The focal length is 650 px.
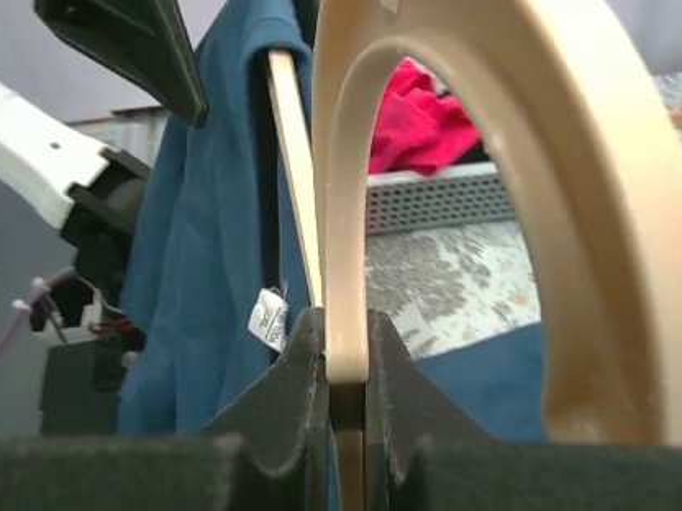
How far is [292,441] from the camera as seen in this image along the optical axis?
0.076 meters

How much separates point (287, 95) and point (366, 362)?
119 millimetres

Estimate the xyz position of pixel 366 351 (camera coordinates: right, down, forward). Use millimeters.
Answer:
(5, 17, 115)

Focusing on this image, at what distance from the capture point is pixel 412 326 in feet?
1.901

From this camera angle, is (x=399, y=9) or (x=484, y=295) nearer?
(x=399, y=9)

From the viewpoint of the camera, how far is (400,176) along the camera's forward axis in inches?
22.14

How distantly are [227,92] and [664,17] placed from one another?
82.0 cm

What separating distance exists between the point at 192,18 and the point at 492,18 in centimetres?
74.7

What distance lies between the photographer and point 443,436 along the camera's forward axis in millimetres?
78

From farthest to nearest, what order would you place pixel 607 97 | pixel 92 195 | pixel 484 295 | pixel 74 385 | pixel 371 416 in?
pixel 484 295
pixel 74 385
pixel 92 195
pixel 371 416
pixel 607 97

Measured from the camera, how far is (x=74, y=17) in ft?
0.838

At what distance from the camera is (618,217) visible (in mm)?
59

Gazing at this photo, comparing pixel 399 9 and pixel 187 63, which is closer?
pixel 399 9

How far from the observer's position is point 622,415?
0.070 metres

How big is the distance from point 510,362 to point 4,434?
0.428 metres

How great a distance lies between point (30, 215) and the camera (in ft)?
2.305

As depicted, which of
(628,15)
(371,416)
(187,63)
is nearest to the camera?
(371,416)

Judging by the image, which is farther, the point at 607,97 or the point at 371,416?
the point at 371,416

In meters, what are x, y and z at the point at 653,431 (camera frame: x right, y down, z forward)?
(0.032, 0.018, 0.064)

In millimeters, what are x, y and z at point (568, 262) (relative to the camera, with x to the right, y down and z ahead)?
(26, 1, 72)

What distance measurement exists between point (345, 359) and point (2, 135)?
45.5 cm

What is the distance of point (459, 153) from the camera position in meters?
0.556

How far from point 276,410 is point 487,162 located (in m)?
0.513
